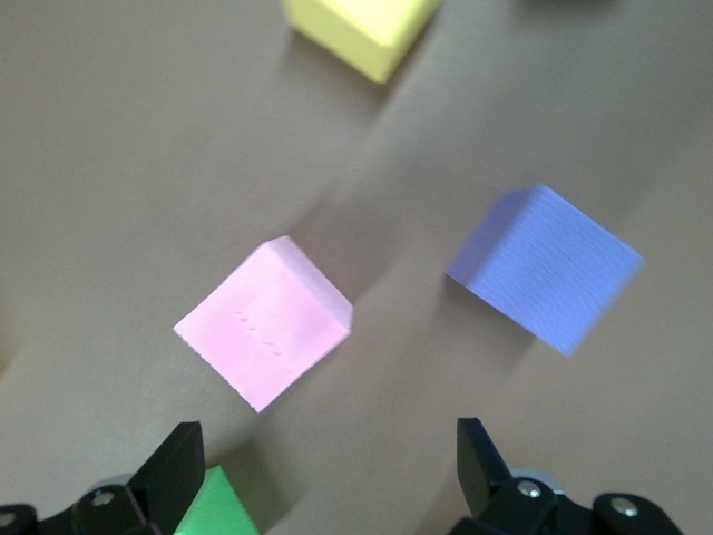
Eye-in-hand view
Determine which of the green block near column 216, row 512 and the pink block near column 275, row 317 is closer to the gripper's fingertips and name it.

The pink block

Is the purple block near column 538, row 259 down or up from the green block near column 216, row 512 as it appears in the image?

Up

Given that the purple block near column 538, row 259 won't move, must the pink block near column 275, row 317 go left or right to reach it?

Right

